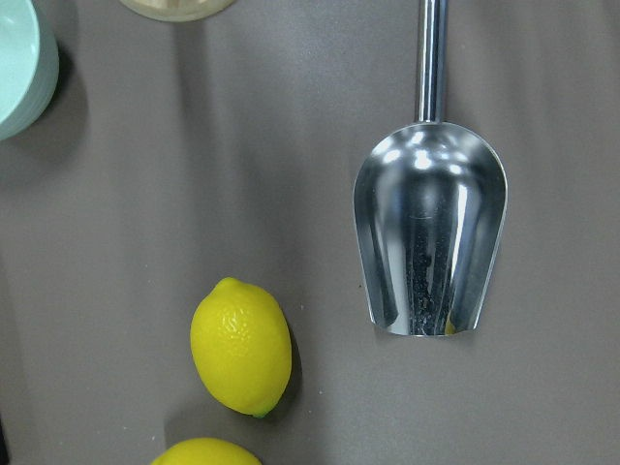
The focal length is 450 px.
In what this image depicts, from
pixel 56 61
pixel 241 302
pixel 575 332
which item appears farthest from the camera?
pixel 56 61

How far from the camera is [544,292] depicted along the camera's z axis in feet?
1.044

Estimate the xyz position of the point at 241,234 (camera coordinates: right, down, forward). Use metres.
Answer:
(-0.053, 0.003, 0.345)

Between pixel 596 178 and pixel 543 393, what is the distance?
0.157 meters

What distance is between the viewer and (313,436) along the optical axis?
0.334 m

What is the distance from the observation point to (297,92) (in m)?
0.344

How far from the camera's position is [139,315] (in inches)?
13.87

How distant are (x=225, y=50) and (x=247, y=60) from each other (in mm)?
20

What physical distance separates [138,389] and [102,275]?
0.310 ft

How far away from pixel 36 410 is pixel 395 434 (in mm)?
285

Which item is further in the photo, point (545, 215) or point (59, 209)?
point (59, 209)

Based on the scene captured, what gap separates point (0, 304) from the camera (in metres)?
0.366

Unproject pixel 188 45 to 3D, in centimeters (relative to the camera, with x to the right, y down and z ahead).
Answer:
(-9.7, -14.8, 35.5)

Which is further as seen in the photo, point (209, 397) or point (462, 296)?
point (209, 397)

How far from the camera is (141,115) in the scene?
35.7cm

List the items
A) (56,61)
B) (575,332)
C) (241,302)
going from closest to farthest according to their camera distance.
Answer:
(241,302) → (575,332) → (56,61)

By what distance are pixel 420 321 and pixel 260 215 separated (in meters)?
0.141

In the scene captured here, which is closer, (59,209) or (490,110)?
(490,110)

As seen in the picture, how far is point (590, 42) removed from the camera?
320mm

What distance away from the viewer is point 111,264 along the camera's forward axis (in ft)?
1.169

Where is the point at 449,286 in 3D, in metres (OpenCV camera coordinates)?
(0.093, 0.037, 0.302)

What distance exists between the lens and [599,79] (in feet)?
1.046

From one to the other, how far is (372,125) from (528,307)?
174 mm
